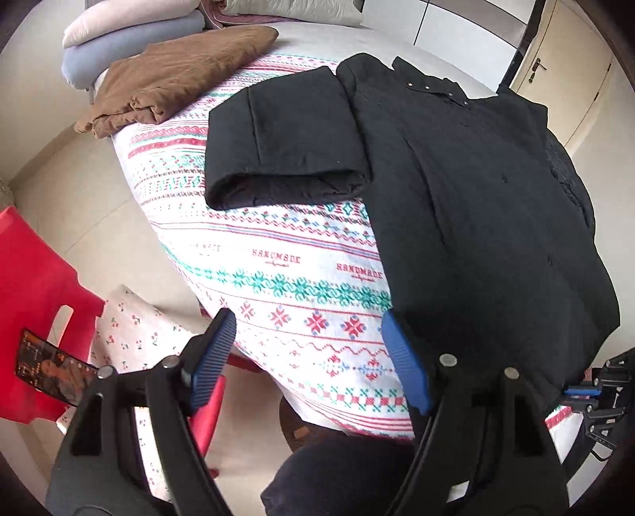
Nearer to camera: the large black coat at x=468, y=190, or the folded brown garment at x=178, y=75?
the large black coat
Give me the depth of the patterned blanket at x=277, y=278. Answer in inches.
~7.2 inches
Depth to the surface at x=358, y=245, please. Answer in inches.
~8.1 inches
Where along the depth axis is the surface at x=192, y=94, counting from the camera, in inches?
~11.6 inches
